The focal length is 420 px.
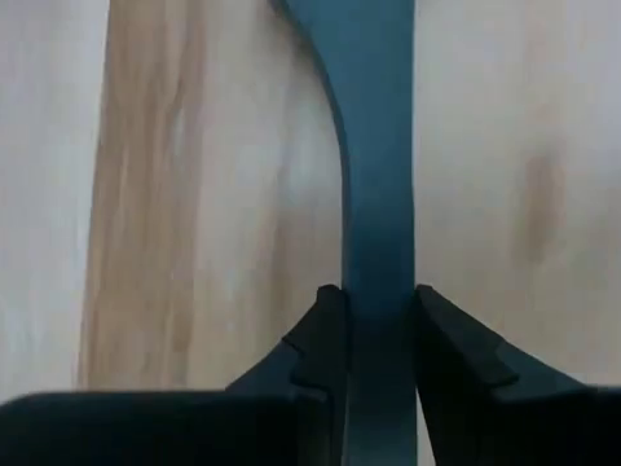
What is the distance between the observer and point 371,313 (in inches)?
3.95

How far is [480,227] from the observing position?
0.136 meters

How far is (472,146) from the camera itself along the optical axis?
136 mm

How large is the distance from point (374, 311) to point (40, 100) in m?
0.128

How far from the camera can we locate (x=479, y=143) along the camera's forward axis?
0.136 m

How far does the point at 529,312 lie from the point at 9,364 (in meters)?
0.173

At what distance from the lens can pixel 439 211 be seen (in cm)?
13.7

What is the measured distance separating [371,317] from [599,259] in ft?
0.297

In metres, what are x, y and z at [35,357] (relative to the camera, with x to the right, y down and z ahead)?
(-0.090, 0.041, 0.143)

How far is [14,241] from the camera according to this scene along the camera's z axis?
0.143m

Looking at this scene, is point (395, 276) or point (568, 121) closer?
point (395, 276)

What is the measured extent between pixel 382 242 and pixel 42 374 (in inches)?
4.78

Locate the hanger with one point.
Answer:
(377, 280)

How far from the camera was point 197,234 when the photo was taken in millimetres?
140

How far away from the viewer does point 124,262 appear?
14.2 cm

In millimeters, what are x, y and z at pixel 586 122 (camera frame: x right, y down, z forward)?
(93, -37, 134)
